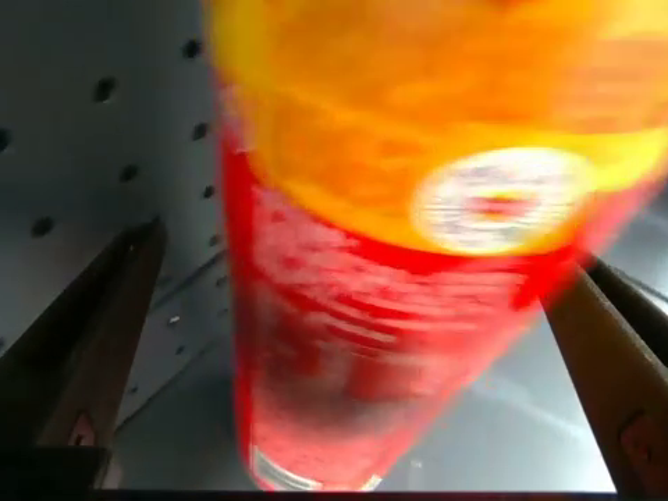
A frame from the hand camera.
Pixel x=149, y=202 has a depth from the camera of 12.6 centimeters.
The camera is separated from pixel x=29, y=73 by 8.0 centimeters.
The depth of pixel x=215, y=283 is 18.1 centimeters.
The estimated distance from pixel x=67, y=259 to pixel x=184, y=244 is 4.3 centimeters.
The scene depth at pixel x=67, y=259 is 11.2 centimeters.
The picture puts pixel x=6, y=184 at a depth of 8.8 centimeters.
